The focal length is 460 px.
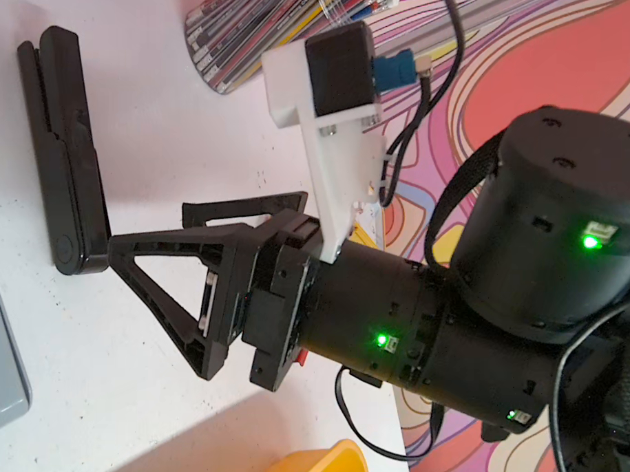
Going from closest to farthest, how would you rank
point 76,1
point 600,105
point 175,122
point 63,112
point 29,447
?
point 29,447
point 63,112
point 76,1
point 175,122
point 600,105

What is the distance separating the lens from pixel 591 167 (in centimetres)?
17.5

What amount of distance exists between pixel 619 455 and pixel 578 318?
0.177 ft

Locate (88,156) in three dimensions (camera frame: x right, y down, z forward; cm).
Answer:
(-14.1, -4.7, 27.0)

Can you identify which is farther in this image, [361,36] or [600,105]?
[600,105]

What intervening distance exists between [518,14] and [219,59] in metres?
0.517

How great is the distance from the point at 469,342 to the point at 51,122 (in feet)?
0.845

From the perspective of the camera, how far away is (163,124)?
1.286 feet

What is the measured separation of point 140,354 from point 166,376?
31 mm

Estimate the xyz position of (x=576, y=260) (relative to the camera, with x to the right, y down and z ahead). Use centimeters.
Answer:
(8.4, 0.9, 17.3)

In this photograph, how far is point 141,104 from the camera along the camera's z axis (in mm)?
372

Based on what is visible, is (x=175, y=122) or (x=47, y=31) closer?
(x=47, y=31)

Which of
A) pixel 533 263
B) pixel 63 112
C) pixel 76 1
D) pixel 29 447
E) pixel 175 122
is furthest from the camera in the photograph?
pixel 175 122

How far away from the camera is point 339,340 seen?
22.4cm

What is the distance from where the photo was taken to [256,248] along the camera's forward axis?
0.636ft

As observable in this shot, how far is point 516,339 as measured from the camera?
21.3cm

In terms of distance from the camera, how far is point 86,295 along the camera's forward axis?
0.281 meters

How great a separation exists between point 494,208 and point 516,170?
16 millimetres

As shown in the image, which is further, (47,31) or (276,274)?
(47,31)

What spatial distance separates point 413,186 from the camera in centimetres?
83.6

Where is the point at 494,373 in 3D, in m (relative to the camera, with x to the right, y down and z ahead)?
(0.074, 0.056, 0.211)

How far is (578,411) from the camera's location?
21.9cm

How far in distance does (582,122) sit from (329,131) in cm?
9.4
